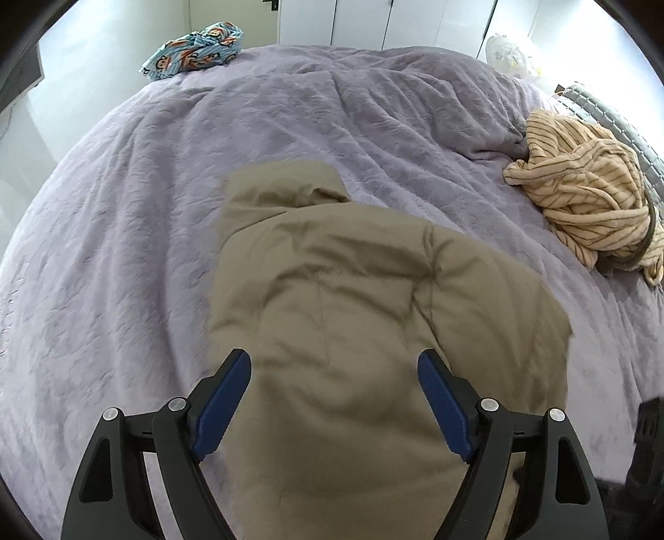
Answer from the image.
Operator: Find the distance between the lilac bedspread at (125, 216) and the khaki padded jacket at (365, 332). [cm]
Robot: Going straight from the lilac bedspread at (125, 216) to the khaki padded jacket at (365, 332) covers 31.2cm.
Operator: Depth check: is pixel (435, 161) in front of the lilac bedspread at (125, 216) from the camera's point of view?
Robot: no
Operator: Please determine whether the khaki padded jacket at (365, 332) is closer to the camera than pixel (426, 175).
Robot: yes
